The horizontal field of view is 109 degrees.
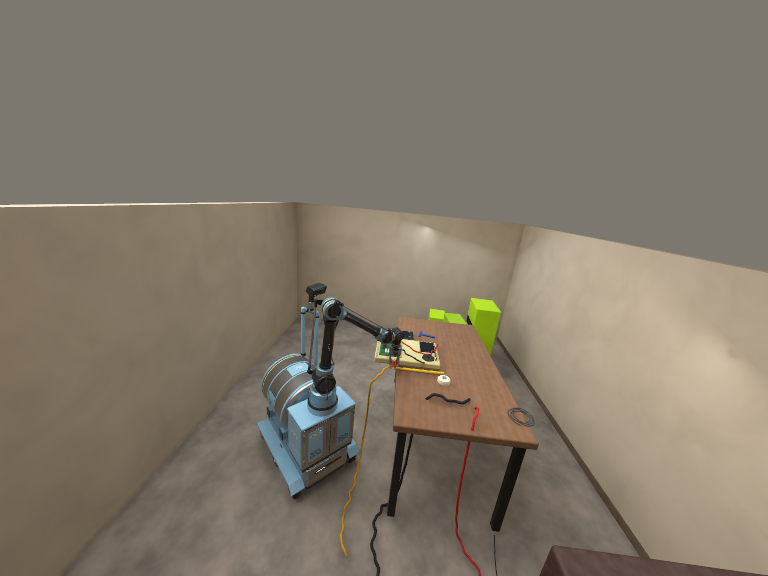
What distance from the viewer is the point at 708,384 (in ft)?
4.730

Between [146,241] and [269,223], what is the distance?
1595mm

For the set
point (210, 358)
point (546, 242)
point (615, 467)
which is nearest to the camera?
point (615, 467)

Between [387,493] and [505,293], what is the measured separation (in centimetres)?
313.4

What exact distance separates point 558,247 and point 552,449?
6.451ft

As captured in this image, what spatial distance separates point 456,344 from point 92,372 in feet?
7.913

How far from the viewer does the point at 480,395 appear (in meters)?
1.826

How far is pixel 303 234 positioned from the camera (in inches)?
159.47

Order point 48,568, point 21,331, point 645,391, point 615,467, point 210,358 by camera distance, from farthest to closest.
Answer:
1. point 210,358
2. point 615,467
3. point 645,391
4. point 48,568
5. point 21,331

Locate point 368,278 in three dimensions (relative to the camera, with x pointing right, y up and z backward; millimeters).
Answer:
(-237, 145, -4186)

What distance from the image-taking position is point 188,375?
2140 mm

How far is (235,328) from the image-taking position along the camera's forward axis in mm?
2719

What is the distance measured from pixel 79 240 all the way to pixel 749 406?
3.250 m

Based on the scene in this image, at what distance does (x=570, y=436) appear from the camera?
2.437 metres

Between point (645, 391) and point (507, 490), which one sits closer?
point (507, 490)

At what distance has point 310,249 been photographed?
161.89 inches

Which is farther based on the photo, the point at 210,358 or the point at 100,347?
the point at 210,358

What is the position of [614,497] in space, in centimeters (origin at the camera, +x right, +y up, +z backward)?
(162.1, -147.4, -192.8)

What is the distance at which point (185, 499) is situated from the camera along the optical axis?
177.7cm

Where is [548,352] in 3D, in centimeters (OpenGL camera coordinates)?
(174.5, -68.4, -290.8)

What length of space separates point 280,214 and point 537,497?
12.258ft

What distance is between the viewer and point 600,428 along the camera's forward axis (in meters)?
2.115

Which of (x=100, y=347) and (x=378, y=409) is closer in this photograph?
(x=100, y=347)
